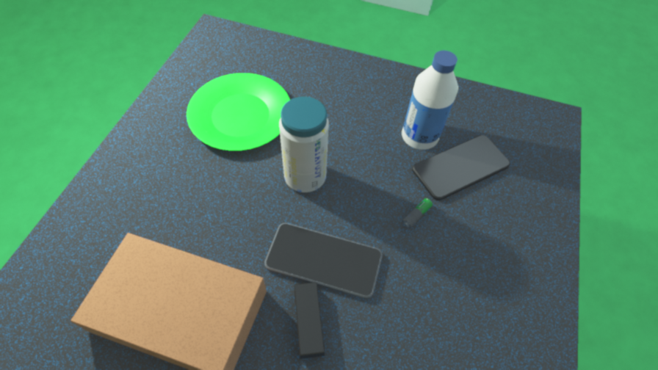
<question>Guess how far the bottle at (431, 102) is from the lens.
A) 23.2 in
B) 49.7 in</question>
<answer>A</answer>
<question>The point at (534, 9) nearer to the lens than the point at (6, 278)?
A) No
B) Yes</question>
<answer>A</answer>
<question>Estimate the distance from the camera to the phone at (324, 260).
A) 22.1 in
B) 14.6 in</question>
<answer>A</answer>
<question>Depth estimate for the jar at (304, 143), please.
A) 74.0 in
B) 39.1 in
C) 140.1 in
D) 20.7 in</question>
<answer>D</answer>
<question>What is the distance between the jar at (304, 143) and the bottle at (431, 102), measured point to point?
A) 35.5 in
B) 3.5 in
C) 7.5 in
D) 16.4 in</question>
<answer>C</answer>
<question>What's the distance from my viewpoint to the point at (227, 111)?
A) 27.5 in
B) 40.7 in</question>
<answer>A</answer>
